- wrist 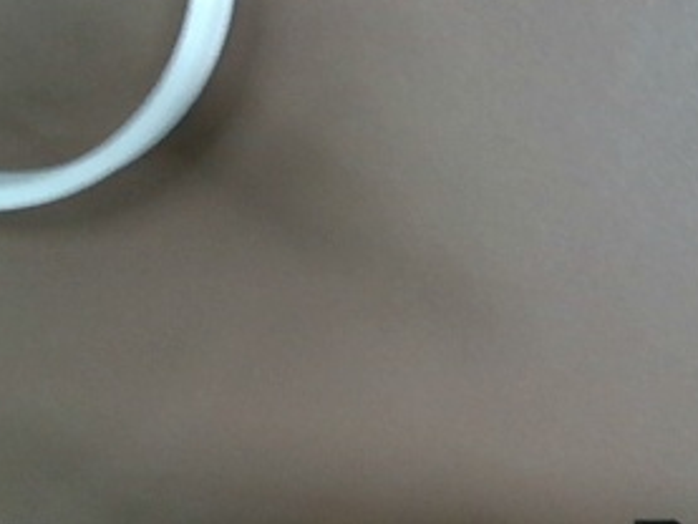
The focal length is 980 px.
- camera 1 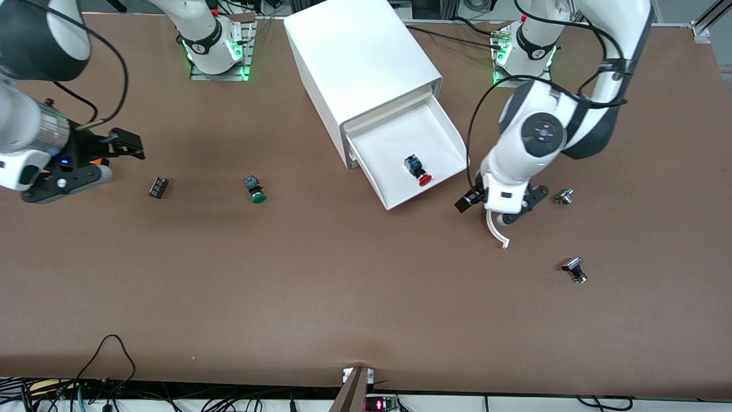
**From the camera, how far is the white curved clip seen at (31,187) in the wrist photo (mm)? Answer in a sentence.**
The camera is 306 mm from the white curved clip seen at (31,187) in the wrist photo.

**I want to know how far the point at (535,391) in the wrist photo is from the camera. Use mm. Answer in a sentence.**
The camera is 334 mm from the point at (535,391) in the wrist photo.

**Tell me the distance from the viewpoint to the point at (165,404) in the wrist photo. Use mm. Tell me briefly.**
Looks like 346 mm.

